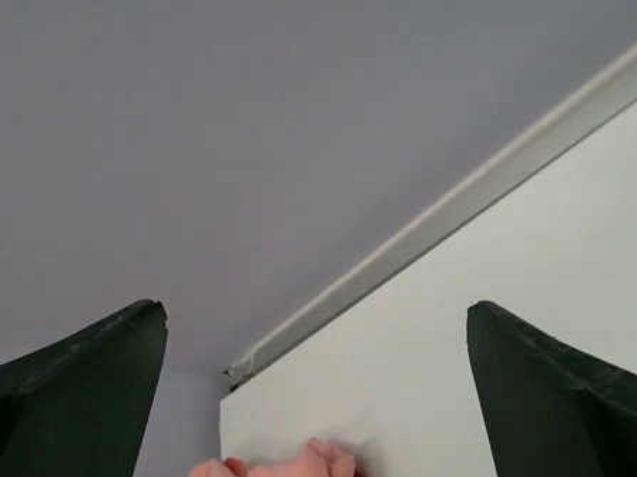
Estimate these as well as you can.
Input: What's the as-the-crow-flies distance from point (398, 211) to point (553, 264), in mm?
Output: Around 161 millimetres, point to point.
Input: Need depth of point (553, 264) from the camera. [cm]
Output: That's 33.5 centimetres.
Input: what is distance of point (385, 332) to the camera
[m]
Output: Maybe 0.449 metres.
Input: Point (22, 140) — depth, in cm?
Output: Approximately 35.6 centimetres.
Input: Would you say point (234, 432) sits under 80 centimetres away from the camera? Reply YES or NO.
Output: YES.
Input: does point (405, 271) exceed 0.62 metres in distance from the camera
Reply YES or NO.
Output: NO.
